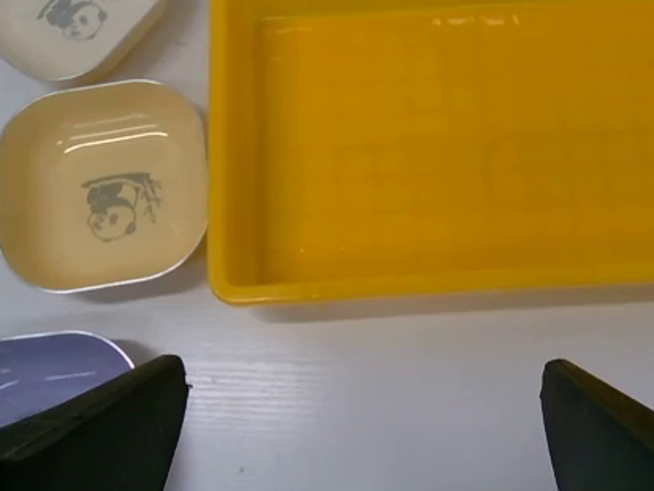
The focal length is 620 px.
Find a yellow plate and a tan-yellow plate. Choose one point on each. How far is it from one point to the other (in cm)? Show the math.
Yellow plate: pixel (537, 108), depth ~ 45.2 cm
Tan-yellow plate: pixel (102, 175), depth ~ 44.6 cm
Gap across the image ~ 31.9 cm
Depth gap = 45.2 - 44.6 = 0.6 cm
Distance = sqrt(gap across the image**2 + depth gap**2) = sqrt(31.9**2 + 0.6**2) = 31.9 cm
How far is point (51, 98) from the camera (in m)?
0.42
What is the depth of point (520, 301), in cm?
42.5
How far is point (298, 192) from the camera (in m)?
0.44
